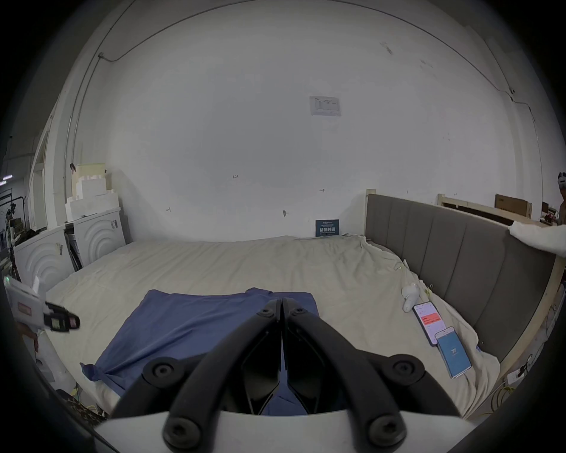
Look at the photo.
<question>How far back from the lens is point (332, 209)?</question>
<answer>1.185 m</answer>
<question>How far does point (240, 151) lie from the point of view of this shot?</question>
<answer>1.105 m</answer>
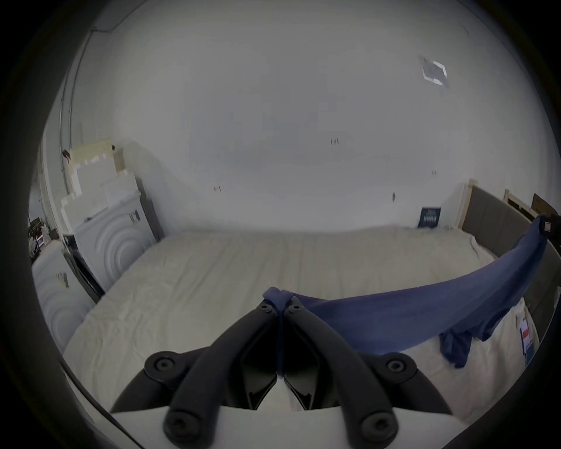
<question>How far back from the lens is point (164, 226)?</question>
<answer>1.096 m</answer>
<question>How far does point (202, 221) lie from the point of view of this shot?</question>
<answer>1.006 m</answer>
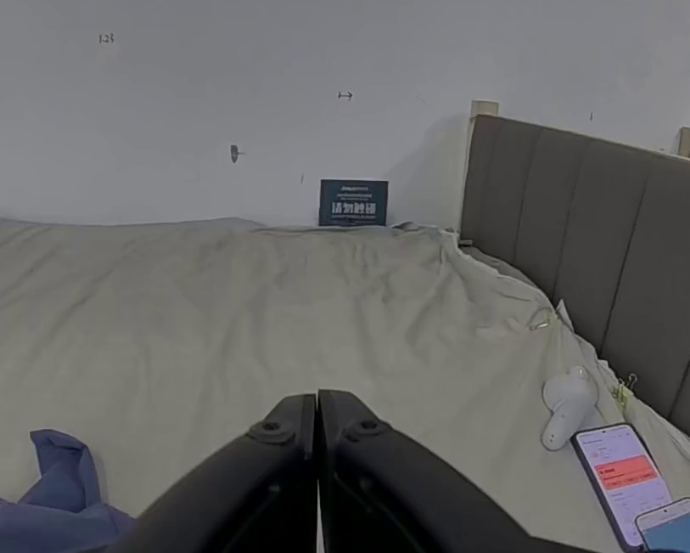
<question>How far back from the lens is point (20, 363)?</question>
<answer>0.536 m</answer>
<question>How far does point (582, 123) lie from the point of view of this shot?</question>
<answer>1.252 m</answer>
